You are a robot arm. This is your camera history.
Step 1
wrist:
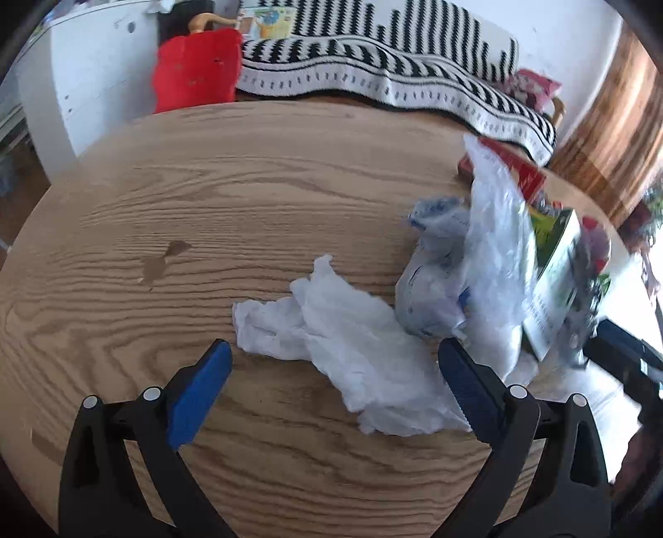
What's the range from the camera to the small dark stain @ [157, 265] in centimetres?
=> 13.8
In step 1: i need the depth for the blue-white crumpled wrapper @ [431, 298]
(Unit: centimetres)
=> 10.5
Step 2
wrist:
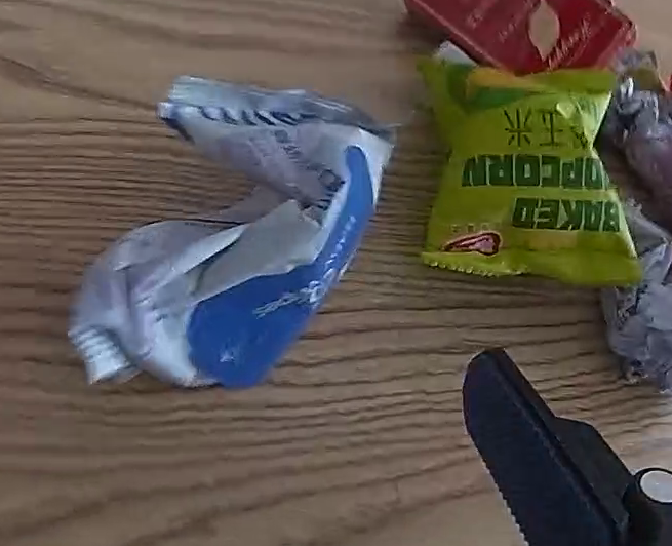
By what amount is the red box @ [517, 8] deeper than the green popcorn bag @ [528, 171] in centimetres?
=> 5.0
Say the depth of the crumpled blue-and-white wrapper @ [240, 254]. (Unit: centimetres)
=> 13.1
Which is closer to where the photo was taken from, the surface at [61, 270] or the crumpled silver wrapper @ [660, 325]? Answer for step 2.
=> surface at [61, 270]
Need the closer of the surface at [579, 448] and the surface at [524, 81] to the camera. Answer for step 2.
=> surface at [579, 448]
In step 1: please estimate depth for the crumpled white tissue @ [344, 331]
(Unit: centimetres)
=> 11.4
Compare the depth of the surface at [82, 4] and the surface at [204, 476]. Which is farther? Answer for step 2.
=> surface at [82, 4]
